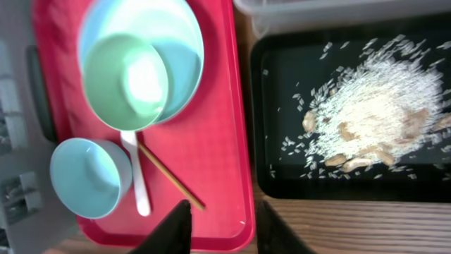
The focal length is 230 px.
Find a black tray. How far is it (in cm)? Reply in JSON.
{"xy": [287, 63], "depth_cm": 28.0}
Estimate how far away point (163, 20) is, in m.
0.299
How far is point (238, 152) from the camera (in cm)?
31.1
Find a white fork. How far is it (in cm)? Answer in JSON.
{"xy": [129, 138], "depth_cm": 33.4}
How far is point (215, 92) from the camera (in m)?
0.306
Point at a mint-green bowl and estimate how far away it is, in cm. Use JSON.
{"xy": [124, 69], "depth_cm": 32.4}
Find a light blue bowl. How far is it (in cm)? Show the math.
Pixel: (91, 173)
Opposite edges: (50, 175), (130, 182)
Size in the image = sqrt((130 - 50)**2 + (182 - 175)**2) = 80 px
Real size ~ 11.8 cm
Distance from the camera = focal length * real size / size in the image = 230 * 11.8 / 80 = 33.9 cm
